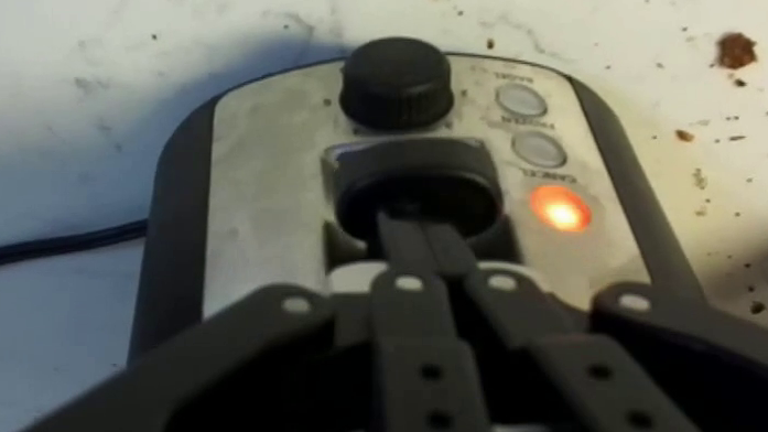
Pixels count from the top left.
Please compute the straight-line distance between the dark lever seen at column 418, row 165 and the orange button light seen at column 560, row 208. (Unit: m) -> 0.032 m.
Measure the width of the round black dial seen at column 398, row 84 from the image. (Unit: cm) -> 2.6 cm.
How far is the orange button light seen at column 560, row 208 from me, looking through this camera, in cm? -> 17.8 cm.
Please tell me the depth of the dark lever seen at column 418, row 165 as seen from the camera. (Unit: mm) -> 185 mm.
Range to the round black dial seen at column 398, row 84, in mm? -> 192 mm.
